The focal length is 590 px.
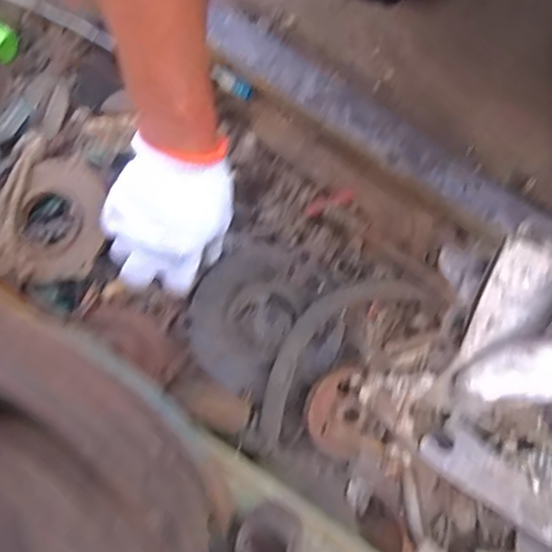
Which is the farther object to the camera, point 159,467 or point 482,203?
point 482,203

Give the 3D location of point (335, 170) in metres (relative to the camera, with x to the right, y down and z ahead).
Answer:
(0.058, -0.101, 0.588)

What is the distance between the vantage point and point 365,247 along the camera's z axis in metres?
0.576

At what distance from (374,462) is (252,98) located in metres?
0.366

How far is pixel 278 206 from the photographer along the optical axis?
0.595 metres

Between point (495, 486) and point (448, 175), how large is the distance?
27.2cm

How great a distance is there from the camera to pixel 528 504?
1.635 feet

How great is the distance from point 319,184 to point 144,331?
8.73 inches

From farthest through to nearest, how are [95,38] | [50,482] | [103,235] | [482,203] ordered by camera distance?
[95,38] > [103,235] > [482,203] > [50,482]

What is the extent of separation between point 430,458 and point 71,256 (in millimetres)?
379

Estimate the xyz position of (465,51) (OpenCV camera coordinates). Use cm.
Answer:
(19.4, -22.7, 63.2)

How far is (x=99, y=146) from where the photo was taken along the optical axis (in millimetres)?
596

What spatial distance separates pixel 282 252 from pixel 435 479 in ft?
0.843

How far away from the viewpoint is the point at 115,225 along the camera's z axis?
0.515 metres

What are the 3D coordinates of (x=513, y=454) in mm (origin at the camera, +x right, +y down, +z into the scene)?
(212, 160, 521)

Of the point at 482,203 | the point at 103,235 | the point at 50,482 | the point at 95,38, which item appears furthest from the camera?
the point at 95,38

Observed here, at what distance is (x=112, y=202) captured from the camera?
0.512 m

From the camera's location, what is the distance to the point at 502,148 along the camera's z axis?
0.607m

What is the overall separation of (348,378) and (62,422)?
0.305 metres

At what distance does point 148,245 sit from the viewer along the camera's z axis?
0.501 m

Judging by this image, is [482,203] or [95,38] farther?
[95,38]

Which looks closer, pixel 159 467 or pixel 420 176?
pixel 159 467

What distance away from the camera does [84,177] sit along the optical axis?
56.7 centimetres
